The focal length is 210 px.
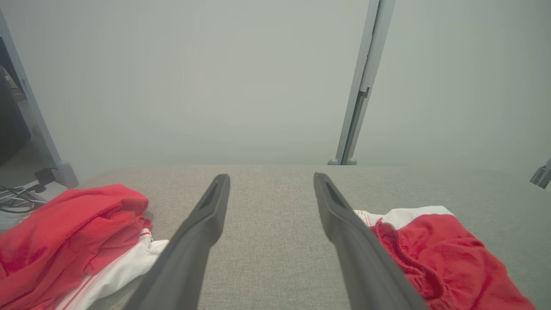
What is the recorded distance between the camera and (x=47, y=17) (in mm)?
488

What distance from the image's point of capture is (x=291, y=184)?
0.405 meters

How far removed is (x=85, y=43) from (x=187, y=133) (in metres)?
0.346

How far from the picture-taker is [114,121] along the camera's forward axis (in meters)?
0.644

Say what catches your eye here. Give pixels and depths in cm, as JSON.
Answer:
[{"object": "garment", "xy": [443, 254], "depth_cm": 22.6}]

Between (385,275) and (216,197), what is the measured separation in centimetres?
6.4

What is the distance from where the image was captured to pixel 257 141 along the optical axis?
735 mm

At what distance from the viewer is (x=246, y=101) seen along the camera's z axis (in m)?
0.665

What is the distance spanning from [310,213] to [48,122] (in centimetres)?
83.7

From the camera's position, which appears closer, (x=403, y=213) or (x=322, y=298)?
(x=322, y=298)

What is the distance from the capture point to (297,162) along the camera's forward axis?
31.20 inches

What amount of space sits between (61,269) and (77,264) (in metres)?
0.013

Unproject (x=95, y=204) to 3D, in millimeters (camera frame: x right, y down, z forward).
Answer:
(-194, 43, 222)

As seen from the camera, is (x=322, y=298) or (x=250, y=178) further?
(x=250, y=178)

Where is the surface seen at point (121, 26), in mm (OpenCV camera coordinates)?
(-401, -362, 527)

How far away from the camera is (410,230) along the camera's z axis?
26.3 cm

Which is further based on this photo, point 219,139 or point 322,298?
point 219,139

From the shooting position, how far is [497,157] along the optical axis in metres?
0.851
